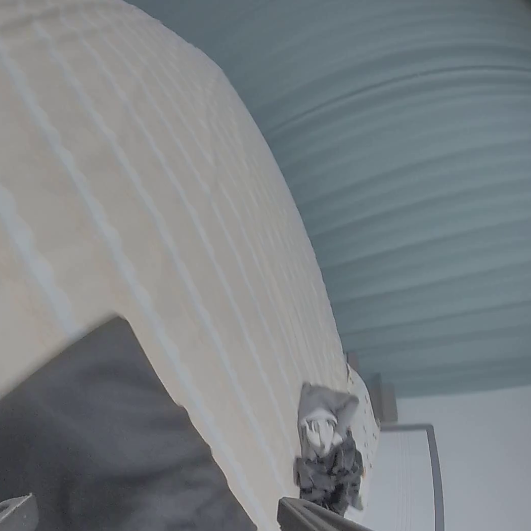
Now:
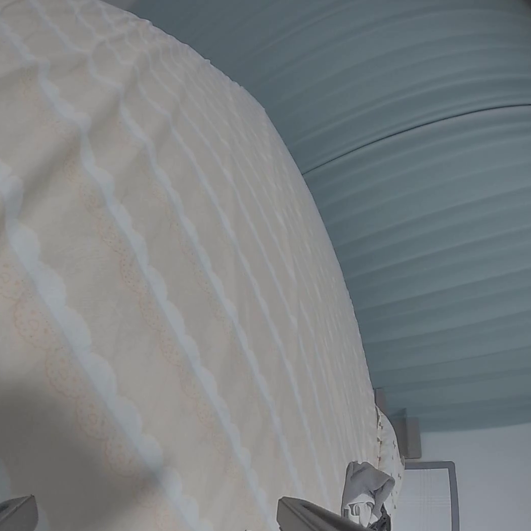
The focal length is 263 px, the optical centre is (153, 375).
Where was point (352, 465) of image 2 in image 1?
[309, 384]
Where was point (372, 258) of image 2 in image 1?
[340, 214]
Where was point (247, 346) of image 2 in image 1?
[125, 162]
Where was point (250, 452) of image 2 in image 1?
[118, 237]
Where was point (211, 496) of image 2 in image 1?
[49, 240]
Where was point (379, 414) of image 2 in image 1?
[351, 370]
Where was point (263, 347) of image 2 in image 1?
[151, 175]
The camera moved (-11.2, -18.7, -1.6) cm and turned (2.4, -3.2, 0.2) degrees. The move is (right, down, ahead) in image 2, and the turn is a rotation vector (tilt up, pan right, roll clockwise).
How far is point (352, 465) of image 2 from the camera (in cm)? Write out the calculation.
Match in image 1: (309, 384)
Lens distortion: too large to triangulate
Depth ≈ 55.0 cm
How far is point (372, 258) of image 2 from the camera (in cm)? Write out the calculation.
Match in image 1: (340, 214)
Lens distortion: too large to triangulate
Depth ≈ 102.5 cm
